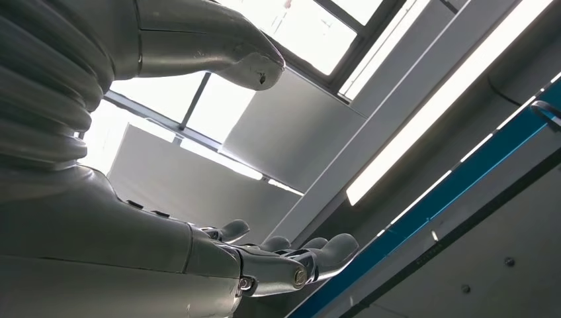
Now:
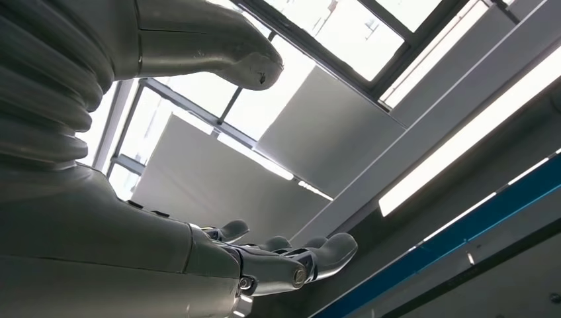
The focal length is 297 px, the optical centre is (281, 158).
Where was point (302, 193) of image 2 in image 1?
[272, 191]
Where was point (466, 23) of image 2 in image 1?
[412, 15]
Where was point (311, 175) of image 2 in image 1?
[280, 173]
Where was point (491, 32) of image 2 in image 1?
[435, 21]
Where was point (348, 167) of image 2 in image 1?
[315, 161]
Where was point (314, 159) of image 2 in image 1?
[281, 157]
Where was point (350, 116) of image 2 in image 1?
[312, 111]
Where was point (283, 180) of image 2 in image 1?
[252, 180]
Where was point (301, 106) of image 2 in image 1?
[263, 104]
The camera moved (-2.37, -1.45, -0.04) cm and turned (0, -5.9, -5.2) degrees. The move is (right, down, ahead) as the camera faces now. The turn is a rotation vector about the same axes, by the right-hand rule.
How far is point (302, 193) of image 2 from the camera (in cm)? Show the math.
In image 1: (272, 191)
Lens distortion: small
Without the rotation = (272, 191) rotated by (0, 5.9, 5.2) degrees = (300, 191)
Parallax in x = 300 - 302 = -2 px, too small to triangulate
Estimated depth ≈ 363.4 cm
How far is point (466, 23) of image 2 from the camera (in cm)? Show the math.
In image 1: (412, 15)
Lens distortion: small
Without the rotation = (412, 15) rotated by (0, 5.9, 5.2) degrees = (464, 22)
Parallax in x = 464 - 466 = -2 px, too small to triangulate
Estimated depth ≈ 227.6 cm
